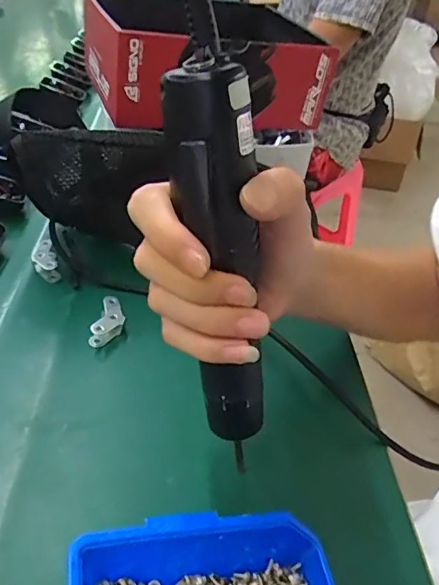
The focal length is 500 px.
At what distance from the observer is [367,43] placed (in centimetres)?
111.2

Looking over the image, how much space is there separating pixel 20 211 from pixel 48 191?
120mm

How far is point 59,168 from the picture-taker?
421mm

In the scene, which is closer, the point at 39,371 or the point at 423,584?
the point at 423,584

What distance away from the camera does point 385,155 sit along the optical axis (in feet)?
7.470

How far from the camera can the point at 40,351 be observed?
382 millimetres

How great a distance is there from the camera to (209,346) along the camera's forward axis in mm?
239

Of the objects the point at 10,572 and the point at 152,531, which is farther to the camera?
the point at 10,572

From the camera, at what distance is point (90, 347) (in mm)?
395

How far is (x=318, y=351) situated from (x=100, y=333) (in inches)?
7.09

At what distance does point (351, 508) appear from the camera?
1.133 ft

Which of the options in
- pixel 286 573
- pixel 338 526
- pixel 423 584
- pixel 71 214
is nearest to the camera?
pixel 286 573

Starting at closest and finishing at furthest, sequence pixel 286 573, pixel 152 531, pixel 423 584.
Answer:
pixel 152 531 → pixel 286 573 → pixel 423 584

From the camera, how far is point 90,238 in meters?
0.470

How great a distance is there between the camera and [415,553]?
0.310 meters

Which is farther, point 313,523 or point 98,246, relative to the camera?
point 98,246

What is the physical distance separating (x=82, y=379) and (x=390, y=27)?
3.558 feet

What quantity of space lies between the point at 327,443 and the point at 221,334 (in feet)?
0.616

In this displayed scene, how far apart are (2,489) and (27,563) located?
4.6 cm

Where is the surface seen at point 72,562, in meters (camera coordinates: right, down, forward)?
(-0.062, 0.114, 0.208)

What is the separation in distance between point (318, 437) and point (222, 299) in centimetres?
20.0

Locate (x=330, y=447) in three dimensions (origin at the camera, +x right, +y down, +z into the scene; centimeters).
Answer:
(8.3, 11.6, 37.4)

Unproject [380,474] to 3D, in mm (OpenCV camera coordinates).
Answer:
(113, 128, 351)
